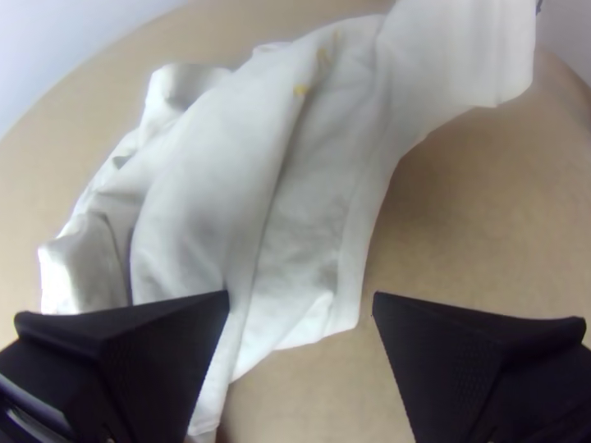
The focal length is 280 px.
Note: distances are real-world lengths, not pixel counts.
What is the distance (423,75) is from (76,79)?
416 millimetres

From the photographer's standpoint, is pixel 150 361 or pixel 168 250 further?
pixel 168 250

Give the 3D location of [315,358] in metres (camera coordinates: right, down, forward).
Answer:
(0.010, 0.072, 0.137)

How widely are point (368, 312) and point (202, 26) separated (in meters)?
0.371

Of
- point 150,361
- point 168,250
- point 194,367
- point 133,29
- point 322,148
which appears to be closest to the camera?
point 150,361

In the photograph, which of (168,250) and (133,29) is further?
(133,29)

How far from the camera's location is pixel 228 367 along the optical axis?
11.1 centimetres

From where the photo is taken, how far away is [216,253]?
109 mm

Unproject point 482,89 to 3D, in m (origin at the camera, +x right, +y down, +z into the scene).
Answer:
(0.126, -0.090, 0.146)

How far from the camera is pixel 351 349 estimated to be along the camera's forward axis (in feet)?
0.452

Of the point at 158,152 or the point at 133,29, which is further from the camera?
the point at 133,29

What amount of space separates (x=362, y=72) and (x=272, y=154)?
76 millimetres

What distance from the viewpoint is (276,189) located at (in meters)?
0.124

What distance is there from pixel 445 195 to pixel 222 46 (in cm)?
26.6

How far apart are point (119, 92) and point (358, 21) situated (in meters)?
0.246

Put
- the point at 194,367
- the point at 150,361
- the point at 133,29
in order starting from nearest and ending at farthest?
the point at 150,361 < the point at 194,367 < the point at 133,29

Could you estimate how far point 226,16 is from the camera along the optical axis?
0.297m

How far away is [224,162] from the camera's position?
0.375ft

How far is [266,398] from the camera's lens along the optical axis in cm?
12.7

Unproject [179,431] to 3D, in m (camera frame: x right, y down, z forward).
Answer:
(-0.037, 0.066, 0.065)

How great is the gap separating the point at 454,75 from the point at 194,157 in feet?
0.532

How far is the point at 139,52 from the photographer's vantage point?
27.3cm

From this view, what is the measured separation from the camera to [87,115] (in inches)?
8.93
